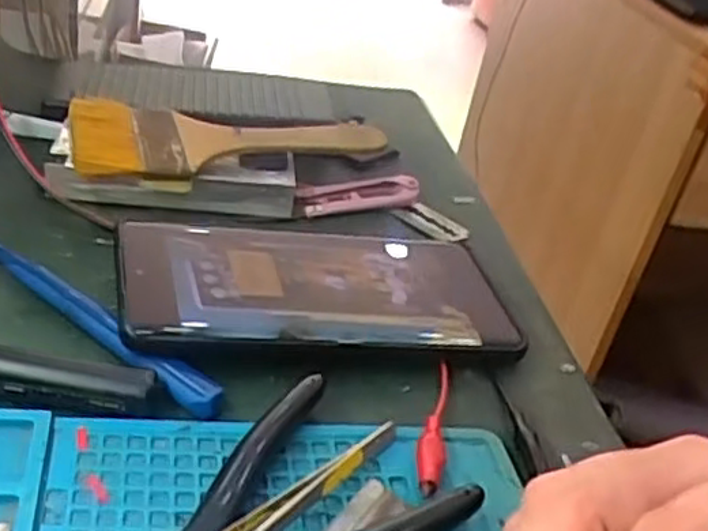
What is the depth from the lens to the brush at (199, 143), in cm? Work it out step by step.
Opposite edges: (70, 135), (388, 143)
Physical size across the line of sight ~ 16.3 cm
Size in the image = sqrt((388 - 70)**2 + (143 - 135)**2) = 318 px
Focal length ~ 830 px
Distance from the camera = focal length * physical size / size in the image = 830 * 16.3 / 318 = 42.5 cm
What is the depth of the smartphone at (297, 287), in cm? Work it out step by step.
Opposite edges: (118, 287), (494, 292)
Physical size across the line of sight ~ 15.7 cm
Size in the image = sqrt((494 - 118)**2 + (292 - 287)**2) = 376 px
Distance from the camera = focal length * physical size / size in the image = 830 * 15.7 / 376 = 34.7 cm
